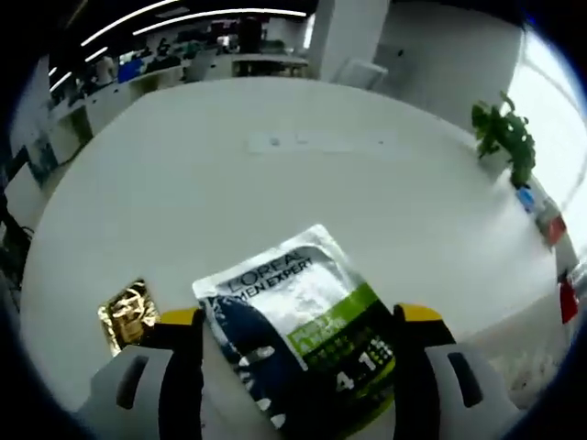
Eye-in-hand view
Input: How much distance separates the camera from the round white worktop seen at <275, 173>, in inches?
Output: around 8.6 in
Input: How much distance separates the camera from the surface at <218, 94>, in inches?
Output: around 16.3 in
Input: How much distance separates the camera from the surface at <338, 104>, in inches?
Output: around 17.8 in
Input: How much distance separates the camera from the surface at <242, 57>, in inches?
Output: around 63.1 in
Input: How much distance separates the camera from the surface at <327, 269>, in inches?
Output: around 5.9 in
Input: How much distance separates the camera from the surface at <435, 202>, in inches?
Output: around 9.3 in
